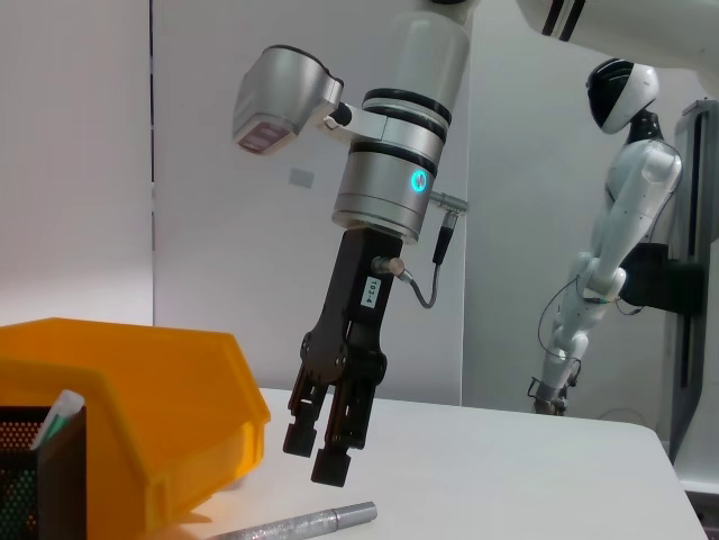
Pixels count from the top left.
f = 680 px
Question: How far does the surface at (565,147) lie from the point of view of this shot (mm)?
Answer: Around 2603 mm

Question: Quick sanity check: the surface at (94,336) more than 950 mm out from the camera? Answer yes or no.
Answer: No

Question: What depth does the camera see the surface at (642,154) at (mm)?
Answer: Around 1705 mm

Question: Which one is deeper in the image, the surface at (178,434) or the surface at (680,248)?
Answer: The surface at (680,248)

Question: What distance is the surface at (32,51) from the camera at (mm)?
Answer: Around 662 mm

Question: If I'm looking through this camera, how far away is the surface at (465,502) (mm)?
Answer: Around 512 mm

Question: distance the surface at (178,434) and the surface at (32,51)
[mm]
Answer: Around 404 mm

